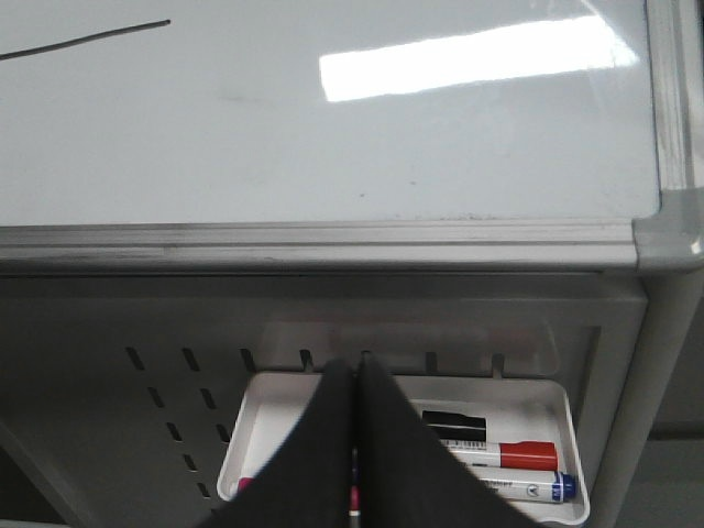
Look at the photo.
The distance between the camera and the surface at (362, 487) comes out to 8.5 centimetres.
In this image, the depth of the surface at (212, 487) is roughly 47.7 centimetres.
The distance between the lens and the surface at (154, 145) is 25.2 centimetres.
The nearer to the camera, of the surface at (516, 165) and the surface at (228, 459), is the surface at (516, 165).
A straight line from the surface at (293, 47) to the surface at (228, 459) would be 23.4 centimetres long.
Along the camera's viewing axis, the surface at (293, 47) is 24.9 centimetres out.
